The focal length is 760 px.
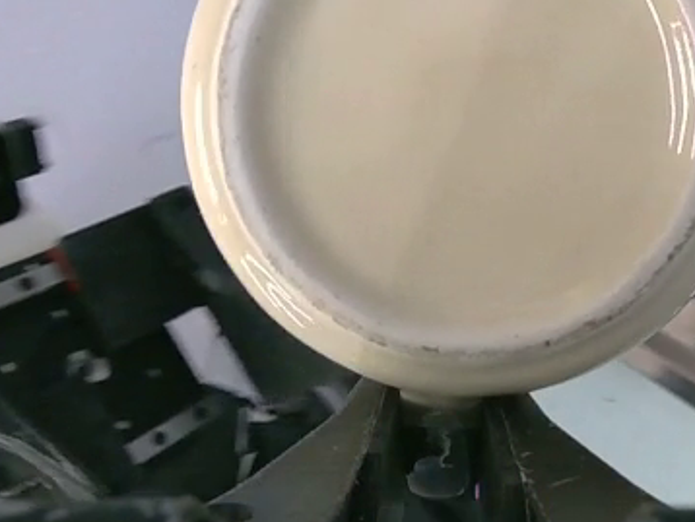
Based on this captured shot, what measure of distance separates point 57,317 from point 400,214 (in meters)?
0.253

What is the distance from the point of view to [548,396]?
0.401m

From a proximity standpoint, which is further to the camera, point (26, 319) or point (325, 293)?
point (26, 319)

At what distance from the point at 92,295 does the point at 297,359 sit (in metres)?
0.089

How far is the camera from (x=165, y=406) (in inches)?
12.79

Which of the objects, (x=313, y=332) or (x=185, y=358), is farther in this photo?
(x=185, y=358)

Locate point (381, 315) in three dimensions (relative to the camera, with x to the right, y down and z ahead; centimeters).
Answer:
(0.5, 0.7, 10.3)

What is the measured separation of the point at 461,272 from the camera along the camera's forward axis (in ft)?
0.330

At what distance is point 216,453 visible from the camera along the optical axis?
1.063 ft

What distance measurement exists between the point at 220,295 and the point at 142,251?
43 mm

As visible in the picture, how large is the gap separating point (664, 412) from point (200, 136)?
11.59 inches

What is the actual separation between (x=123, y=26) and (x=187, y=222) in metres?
0.456

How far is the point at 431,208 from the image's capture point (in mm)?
100

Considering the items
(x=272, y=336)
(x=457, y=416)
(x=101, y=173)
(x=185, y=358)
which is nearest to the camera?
(x=457, y=416)

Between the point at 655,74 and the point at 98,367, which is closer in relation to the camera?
the point at 655,74

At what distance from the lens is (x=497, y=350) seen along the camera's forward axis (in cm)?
10.0

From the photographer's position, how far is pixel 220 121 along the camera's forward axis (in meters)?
0.104

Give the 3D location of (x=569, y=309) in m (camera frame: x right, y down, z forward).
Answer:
(0.030, 0.006, 0.098)

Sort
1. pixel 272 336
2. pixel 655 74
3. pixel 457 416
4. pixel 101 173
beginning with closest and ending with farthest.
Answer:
1. pixel 655 74
2. pixel 457 416
3. pixel 272 336
4. pixel 101 173

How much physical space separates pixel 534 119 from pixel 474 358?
0.033 meters

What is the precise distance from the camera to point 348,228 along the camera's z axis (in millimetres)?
103

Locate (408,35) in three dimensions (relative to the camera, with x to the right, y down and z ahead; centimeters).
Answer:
(0.8, -2.9, 9.9)

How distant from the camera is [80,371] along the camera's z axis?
0.315 meters
